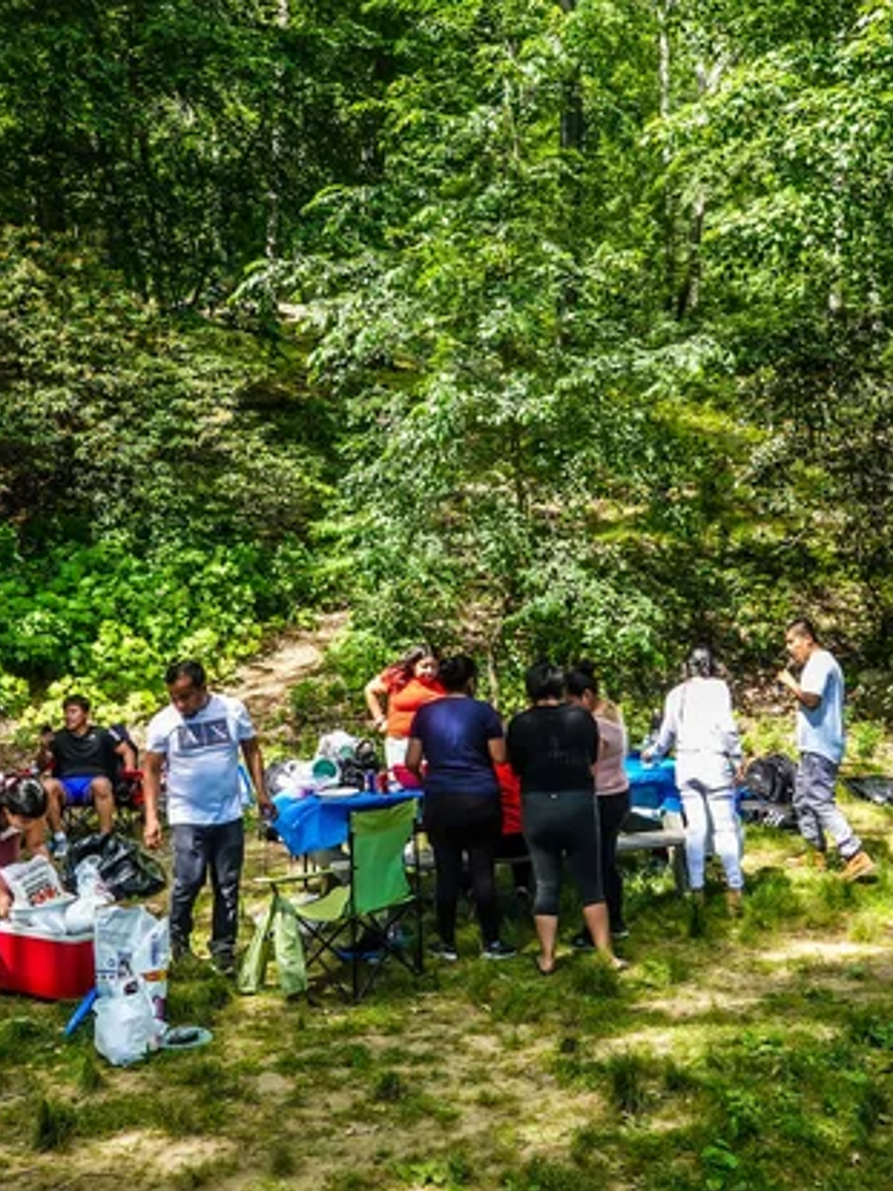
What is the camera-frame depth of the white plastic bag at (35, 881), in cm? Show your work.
Edges: (8, 890), (58, 874)
Physical span across the line of sight ≈ 27.1 cm
Apparent span = √((58 − 8)² + (890 − 874)²) = 52 px
Focal length ≈ 1140 px
Depth = focal length × physical span ÷ apparent span = 1140 × 27.1 ÷ 52 = 594.1 cm
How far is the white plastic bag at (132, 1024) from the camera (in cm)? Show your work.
Edges: (125, 994), (125, 1067)
Physical span across the line of sight ≈ 32.6 cm
Apparent span = 1067 − 994 = 73 px
Depth = focal length × physical span ÷ apparent span = 1140 × 32.6 ÷ 73 = 509.1 cm
